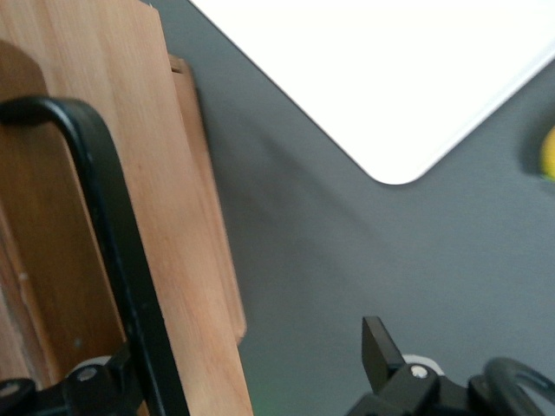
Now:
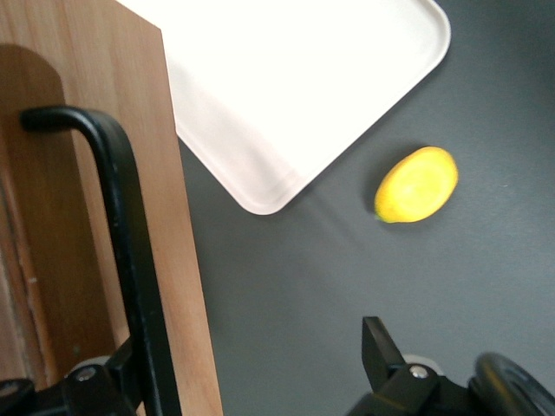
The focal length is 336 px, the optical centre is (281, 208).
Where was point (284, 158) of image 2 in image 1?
[421, 120]
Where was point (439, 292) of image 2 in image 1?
out of view
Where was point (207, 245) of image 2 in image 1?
[328, 222]
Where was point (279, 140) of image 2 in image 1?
[415, 100]
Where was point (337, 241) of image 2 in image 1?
[483, 210]
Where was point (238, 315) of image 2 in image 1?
[361, 294]
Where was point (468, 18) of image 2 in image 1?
out of view
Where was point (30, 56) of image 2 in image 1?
moved
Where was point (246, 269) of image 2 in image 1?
[373, 245]
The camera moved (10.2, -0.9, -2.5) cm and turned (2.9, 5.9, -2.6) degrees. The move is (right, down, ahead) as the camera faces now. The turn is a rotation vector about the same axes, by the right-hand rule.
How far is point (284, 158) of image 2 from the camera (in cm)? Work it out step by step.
Match in image 1: (421, 120)
Lens distortion: small
Corrected for the turn = (421, 120) rotated by (-2.9, -5.9, 2.6) degrees = (384, 146)
Parallax in x = 384 - 284 = 100 px
Pixels from centre = 384 - 281 = 103 px
Depth = (focal length * move right - pixels from centre * move ahead) / parallax = (336 * 10.2 - 103 * (-2.5)) / 100 = (3427.2 - (-257.5)) / 100 = 3684.7 / 100 = 36.8 cm
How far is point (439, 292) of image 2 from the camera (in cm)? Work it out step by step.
Match in image 1: out of view, so can't triangulate
Estimated depth ≈ 35.5 cm
